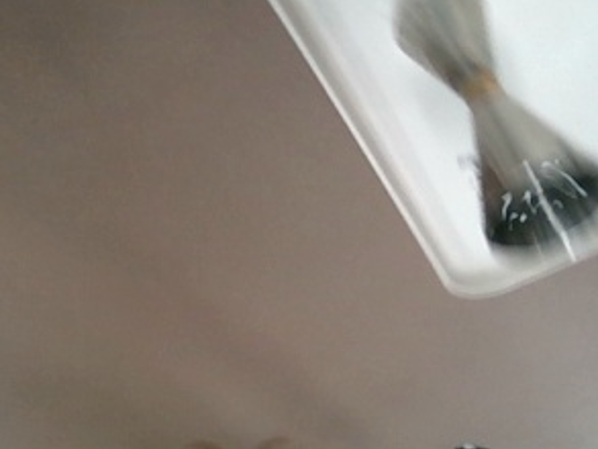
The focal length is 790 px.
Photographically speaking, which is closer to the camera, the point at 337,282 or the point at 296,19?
the point at 296,19

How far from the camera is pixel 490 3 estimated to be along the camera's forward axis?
0.347 meters

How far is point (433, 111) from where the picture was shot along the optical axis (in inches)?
15.25

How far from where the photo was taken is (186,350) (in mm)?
496

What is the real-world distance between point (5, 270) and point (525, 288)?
326mm

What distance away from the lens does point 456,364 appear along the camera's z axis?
58.6 cm

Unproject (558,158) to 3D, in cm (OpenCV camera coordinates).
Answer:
(8.4, -2.2, 26.1)

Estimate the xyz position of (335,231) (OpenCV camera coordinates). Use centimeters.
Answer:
(2.0, 0.4, 44.1)

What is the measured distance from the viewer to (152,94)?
344 millimetres

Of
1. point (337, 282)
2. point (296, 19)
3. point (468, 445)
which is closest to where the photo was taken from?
point (296, 19)

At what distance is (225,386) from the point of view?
0.540 m

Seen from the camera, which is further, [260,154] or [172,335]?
[172,335]

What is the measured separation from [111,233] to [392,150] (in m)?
0.150

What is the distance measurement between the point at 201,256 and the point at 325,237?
0.230ft

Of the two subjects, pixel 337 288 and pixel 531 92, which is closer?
pixel 531 92

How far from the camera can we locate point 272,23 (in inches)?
13.00

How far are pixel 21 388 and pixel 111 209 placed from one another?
16.8 centimetres

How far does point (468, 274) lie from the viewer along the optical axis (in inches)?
19.50

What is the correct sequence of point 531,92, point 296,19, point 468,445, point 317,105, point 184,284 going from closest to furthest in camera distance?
1. point 296,19
2. point 317,105
3. point 531,92
4. point 184,284
5. point 468,445

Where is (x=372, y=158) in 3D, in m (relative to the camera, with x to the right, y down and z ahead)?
(0.037, -0.034, 0.401)

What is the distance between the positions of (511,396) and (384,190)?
298 mm

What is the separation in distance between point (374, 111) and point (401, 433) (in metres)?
0.360

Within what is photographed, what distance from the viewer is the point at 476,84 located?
0.313 metres
